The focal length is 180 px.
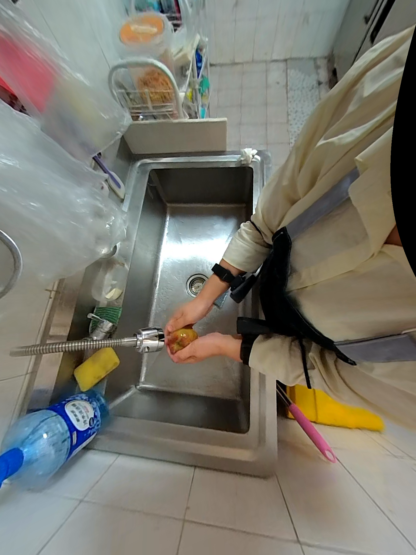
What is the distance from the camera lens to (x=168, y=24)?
0.51 metres

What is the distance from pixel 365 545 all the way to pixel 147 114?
3.973ft

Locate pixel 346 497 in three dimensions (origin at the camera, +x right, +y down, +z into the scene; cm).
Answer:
(30.7, 48.8, 39.7)

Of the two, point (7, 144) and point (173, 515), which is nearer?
point (7, 144)

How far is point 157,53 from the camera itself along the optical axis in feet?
1.82

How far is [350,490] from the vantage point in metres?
0.41

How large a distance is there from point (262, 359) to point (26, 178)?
1.493 feet

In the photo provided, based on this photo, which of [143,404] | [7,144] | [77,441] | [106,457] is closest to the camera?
[7,144]

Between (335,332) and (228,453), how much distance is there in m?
0.45

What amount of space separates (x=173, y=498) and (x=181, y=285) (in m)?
0.61

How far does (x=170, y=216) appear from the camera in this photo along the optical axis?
89.6cm

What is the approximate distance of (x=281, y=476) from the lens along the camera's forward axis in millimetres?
454

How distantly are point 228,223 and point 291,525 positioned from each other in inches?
34.86

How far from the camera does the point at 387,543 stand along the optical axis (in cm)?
30.9

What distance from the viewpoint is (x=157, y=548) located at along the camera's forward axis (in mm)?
280

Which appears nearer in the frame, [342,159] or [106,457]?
[342,159]

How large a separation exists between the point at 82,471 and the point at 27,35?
0.81 metres

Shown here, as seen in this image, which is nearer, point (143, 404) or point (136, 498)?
point (136, 498)

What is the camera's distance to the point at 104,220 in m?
0.29

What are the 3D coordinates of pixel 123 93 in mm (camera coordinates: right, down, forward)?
(-277, -604, 588)

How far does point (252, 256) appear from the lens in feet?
1.30

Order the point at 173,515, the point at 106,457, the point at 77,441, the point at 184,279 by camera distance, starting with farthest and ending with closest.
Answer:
the point at 184,279
the point at 106,457
the point at 77,441
the point at 173,515

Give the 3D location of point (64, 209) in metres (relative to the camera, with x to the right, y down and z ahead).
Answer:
(-0.205, -0.097, 0.255)
